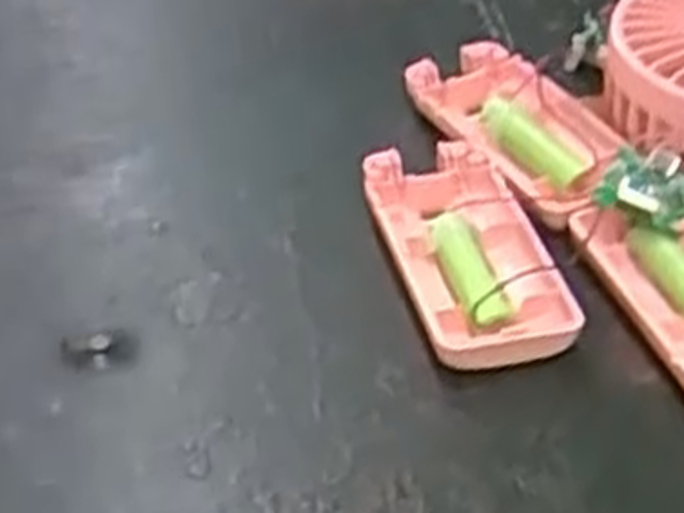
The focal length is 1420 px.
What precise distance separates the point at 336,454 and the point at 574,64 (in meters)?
0.225

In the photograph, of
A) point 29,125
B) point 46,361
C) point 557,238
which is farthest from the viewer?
point 29,125

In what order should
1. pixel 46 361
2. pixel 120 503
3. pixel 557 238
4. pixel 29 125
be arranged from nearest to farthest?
pixel 120 503, pixel 46 361, pixel 557 238, pixel 29 125

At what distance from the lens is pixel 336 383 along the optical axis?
1.390ft

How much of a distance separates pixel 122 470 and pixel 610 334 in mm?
154

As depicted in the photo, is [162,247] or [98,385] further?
[162,247]

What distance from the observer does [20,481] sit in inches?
15.43

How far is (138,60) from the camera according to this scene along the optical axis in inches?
23.04

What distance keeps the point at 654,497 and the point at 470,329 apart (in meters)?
0.071

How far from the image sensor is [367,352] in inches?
16.88

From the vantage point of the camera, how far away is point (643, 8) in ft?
1.688

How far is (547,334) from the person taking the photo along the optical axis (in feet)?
1.414

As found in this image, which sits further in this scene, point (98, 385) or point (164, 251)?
point (164, 251)

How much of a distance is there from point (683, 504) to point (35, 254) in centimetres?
21.5

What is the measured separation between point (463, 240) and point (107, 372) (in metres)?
0.120

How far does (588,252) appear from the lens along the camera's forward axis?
44.9cm

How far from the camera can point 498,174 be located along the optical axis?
0.490 meters

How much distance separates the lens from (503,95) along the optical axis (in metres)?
0.530

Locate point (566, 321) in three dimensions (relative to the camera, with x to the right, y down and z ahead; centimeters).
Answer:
(6.7, 1.9, 43.1)

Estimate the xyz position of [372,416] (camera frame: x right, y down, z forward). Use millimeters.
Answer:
(9, 46, 415)

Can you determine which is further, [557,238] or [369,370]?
[557,238]

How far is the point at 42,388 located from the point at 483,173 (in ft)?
0.552

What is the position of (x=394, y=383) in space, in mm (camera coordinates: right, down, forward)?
(15, 37, 421)
